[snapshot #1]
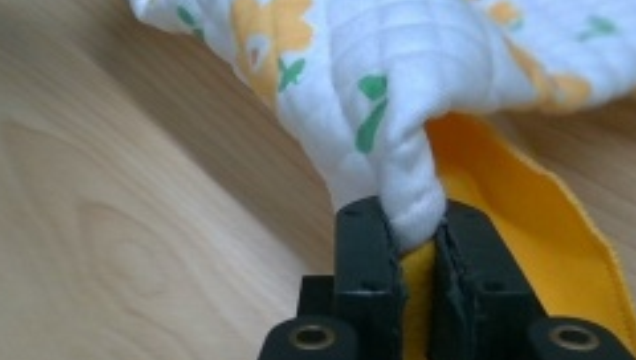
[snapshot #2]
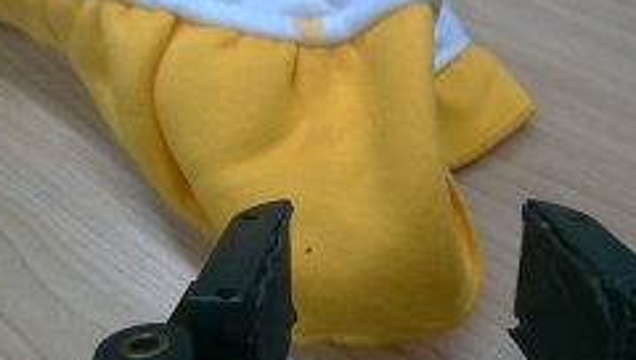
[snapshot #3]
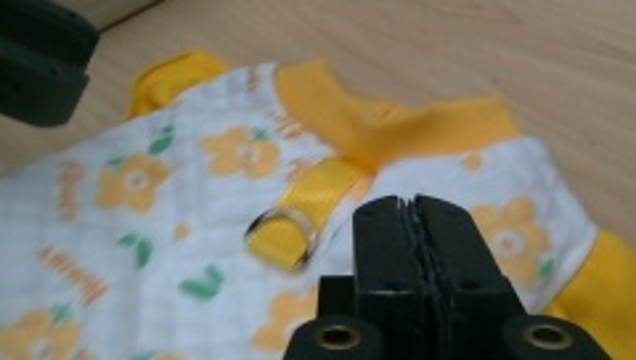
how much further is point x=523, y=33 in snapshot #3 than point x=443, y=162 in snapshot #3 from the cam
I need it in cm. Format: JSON {"value_cm": 9.1}
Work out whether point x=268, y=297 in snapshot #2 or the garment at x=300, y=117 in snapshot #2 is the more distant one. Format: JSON {"value": "garment at x=300, y=117 in snapshot #2"}
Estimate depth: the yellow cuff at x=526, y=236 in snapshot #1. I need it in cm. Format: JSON {"value_cm": 12.8}
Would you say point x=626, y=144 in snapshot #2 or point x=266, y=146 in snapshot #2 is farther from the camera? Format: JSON {"value": "point x=626, y=144 in snapshot #2"}
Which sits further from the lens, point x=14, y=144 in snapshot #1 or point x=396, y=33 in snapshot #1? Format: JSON {"value": "point x=14, y=144 in snapshot #1"}
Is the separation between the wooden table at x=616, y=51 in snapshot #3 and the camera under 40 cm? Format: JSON {"value": true}
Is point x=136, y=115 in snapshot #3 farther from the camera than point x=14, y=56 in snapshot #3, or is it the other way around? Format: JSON {"value": "point x=136, y=115 in snapshot #3"}
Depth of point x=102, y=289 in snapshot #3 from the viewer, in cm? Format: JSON {"value_cm": 19.6}
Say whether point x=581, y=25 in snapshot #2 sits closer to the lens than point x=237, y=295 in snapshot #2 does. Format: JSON {"value": false}
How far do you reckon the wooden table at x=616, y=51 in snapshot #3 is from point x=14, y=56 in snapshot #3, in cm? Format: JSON {"value_cm": 24.7}
